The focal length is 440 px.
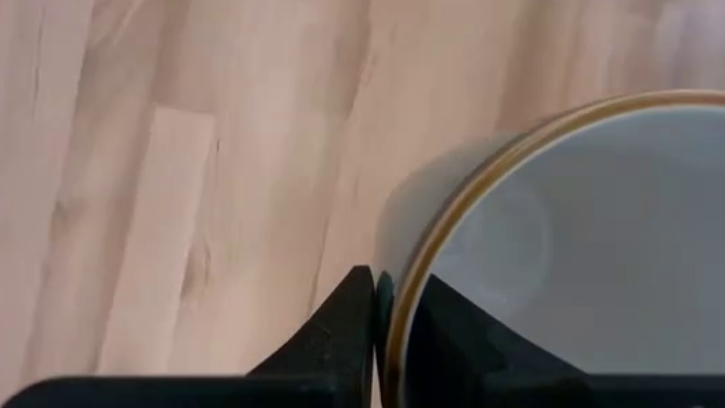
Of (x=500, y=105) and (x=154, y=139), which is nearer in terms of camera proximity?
(x=154, y=139)

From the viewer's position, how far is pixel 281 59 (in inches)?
12.35

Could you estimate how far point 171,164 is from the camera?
302mm

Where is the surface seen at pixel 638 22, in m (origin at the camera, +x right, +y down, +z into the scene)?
(0.222, -0.146, 0.361)

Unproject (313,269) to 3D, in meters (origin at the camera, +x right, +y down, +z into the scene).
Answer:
(-0.036, 0.047, 0.319)

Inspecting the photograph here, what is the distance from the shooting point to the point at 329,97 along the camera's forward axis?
320 millimetres

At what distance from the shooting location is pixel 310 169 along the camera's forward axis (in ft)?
1.044

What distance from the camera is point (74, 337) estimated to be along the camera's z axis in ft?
0.957

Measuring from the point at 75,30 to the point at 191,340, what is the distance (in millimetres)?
224

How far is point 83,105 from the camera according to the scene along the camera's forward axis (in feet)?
0.956

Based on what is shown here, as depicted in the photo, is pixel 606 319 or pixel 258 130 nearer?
pixel 606 319

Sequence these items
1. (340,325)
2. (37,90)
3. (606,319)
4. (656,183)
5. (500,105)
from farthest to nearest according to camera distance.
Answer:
(500,105), (37,90), (606,319), (656,183), (340,325)

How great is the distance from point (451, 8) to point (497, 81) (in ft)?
0.212

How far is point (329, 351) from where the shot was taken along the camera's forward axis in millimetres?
65

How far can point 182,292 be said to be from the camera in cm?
30.4

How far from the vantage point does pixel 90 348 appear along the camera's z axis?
0.294m

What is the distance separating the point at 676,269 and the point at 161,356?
0.986 feet

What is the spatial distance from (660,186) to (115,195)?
0.304 meters

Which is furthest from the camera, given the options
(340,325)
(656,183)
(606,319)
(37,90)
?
(37,90)

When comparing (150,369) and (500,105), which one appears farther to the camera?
(500,105)

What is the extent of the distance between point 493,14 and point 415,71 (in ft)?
0.252

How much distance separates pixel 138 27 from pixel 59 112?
7.8 centimetres

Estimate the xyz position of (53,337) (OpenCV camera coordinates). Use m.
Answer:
(-0.207, 0.090, 0.290)
